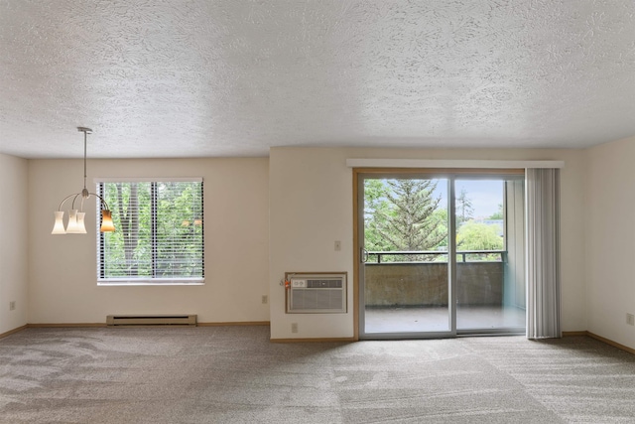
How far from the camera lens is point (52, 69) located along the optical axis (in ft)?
6.82

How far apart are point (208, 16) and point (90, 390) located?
334 cm

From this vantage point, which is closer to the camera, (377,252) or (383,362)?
(383,362)

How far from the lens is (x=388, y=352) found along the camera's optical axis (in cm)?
415

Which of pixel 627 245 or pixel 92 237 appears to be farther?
pixel 92 237

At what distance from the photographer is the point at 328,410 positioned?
9.53 feet

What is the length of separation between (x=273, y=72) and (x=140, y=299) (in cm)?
440

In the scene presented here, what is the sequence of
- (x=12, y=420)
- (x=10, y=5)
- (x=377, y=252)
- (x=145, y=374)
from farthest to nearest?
(x=377, y=252), (x=145, y=374), (x=12, y=420), (x=10, y=5)

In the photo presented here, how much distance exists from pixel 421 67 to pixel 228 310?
14.4 feet

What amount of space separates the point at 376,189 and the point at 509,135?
62.9 inches

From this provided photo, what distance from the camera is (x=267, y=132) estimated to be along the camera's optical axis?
376cm

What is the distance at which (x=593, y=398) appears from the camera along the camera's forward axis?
306 cm

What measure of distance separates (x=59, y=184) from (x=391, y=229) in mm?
4798

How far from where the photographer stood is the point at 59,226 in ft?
11.2

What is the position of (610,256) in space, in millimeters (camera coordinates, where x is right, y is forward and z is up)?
(3532, 4391, -538)

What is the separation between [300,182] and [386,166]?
1.09 metres

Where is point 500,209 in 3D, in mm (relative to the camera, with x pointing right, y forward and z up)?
(2402, 4781, 39)

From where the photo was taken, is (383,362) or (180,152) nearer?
(383,362)

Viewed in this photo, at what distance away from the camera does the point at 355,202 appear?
4.59 meters

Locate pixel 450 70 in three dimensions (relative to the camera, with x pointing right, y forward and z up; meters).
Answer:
(0.79, 2.15, 0.83)

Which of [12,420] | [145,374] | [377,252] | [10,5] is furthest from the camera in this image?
[377,252]

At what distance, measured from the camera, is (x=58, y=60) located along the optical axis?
1967 millimetres

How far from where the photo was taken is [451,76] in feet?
7.36
